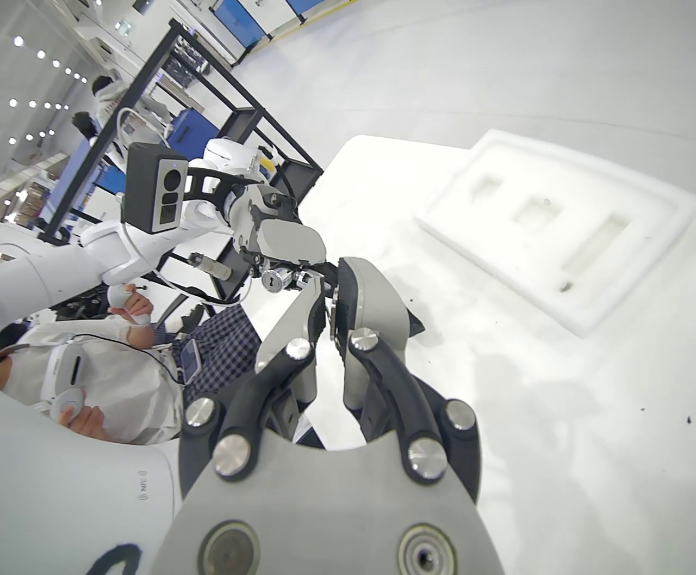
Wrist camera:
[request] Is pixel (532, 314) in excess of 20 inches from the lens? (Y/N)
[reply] N.
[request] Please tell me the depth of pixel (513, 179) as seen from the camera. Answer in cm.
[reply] About 38.9 centimetres.
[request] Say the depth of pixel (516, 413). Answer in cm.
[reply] About 31.2 centimetres.
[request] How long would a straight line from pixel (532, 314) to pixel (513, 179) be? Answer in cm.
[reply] About 21.1 centimetres.
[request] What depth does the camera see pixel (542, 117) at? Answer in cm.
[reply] About 104.9 centimetres.
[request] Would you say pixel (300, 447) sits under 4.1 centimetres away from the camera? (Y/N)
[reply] N.
